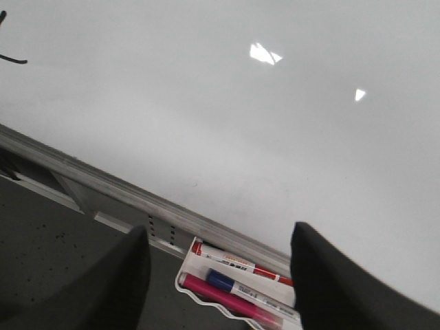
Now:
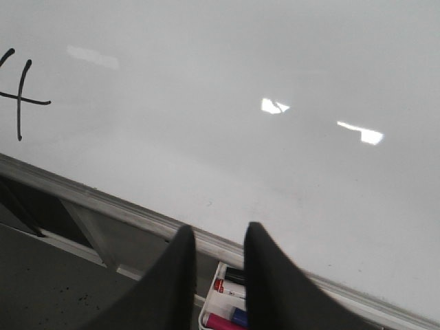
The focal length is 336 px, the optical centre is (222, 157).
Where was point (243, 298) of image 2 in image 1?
[219, 261]
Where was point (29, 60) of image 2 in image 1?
[4, 12]
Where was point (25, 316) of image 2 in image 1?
[1, 250]
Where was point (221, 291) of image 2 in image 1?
[199, 254]
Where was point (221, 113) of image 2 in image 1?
[215, 94]
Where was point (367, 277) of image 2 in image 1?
hidden
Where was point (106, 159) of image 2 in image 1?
[88, 129]
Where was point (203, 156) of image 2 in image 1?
[191, 137]
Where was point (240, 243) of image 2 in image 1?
[224, 224]
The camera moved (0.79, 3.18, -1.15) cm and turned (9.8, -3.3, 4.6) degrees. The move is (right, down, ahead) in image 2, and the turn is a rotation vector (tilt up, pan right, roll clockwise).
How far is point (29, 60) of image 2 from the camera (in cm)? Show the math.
Match in image 1: (4, 12)
Lens distortion: small
Corrected for the turn = (4, 12) rotated by (-9.8, 3.3, -4.6) degrees = (33, 95)
Parallax in y = 95 - 60 = 35 px
Pixels from centre = 95 - 157 = -62 px
Depth = (focal length * move down - pixels from centre * move ahead) / parallax = (336 * 3.18 - (-62) * (-1.15)) / 35 = (1068.48 - 71.3) / 35 = 997.18 / 35 = 28.5 cm
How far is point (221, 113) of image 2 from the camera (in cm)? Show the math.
Match in image 1: (215, 94)
Lens distortion: small
Corrected for the turn = (215, 94) rotated by (-9.8, 3.3, -4.6) degrees = (232, 152)
Parallax in y = 152 - 113 = 39 px
Pixels from centre = 152 - 157 = -5 px
Depth = (focal length * move down - pixels from centre * move ahead) / parallax = (336 * 3.18 - (-5) * (-1.15)) / 39 = (1068.48 - 5.75) / 39 = 1062.73 / 39 = 27.2 cm
